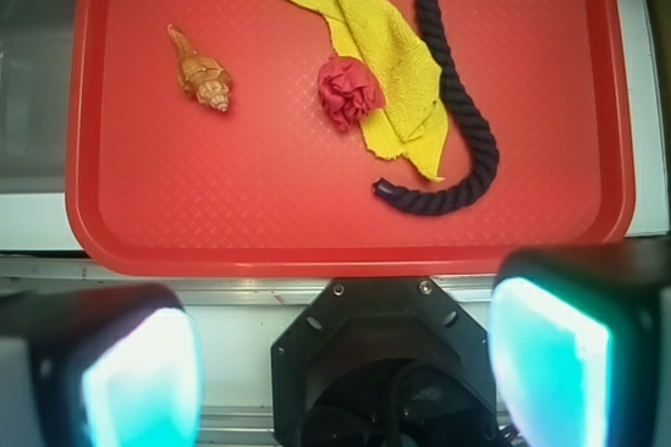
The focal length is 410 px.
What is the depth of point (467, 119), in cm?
30.4
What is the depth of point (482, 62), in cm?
31.6
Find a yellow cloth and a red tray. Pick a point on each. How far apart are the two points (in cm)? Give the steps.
Yellow cloth: pixel (374, 50), depth ≈ 30.7 cm
Red tray: pixel (344, 235), depth ≈ 30.4 cm
Difference across the image ≈ 14.2 cm
Depth difference = 30.7 - 30.4 = 0.3 cm
Straight-line distance = √(difference across the image² + depth difference²) = √(14.2² + 0.3²) = 14.2 cm
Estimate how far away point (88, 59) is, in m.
0.305
